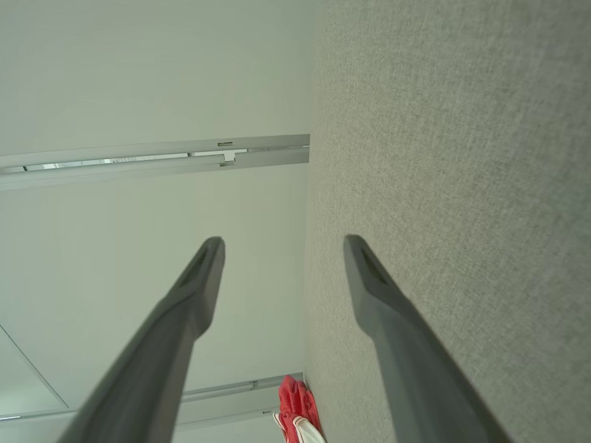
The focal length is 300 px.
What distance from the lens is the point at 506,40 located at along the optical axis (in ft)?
0.380

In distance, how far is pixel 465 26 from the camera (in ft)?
0.436

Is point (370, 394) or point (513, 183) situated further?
point (370, 394)

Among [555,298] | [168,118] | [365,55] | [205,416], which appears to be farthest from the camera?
[205,416]

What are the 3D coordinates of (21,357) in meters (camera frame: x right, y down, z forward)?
(-0.833, 0.416, 0.835)

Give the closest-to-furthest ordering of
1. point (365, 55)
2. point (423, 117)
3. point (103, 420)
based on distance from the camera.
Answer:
point (103, 420) → point (423, 117) → point (365, 55)

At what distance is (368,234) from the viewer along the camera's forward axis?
238 millimetres

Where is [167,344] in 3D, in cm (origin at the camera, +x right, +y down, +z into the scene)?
(-3.0, 2.9, 6.9)

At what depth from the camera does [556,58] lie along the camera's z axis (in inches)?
3.96

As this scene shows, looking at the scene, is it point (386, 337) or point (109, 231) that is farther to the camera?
point (109, 231)

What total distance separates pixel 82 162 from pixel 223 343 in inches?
27.16

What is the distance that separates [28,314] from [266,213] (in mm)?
716

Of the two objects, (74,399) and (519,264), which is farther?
(74,399)

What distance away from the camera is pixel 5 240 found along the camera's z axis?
0.650m

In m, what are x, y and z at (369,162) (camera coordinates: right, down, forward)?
(0.054, -0.044, 0.227)

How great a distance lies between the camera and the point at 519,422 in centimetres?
13.2

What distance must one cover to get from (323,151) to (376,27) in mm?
141

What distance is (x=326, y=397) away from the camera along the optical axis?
438 millimetres

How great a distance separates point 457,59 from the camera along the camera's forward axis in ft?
0.457

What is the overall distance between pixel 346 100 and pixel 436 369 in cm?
23.4

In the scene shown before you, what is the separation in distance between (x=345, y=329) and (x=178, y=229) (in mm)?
553

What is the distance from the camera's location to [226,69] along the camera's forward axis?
585mm

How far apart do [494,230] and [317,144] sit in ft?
0.810
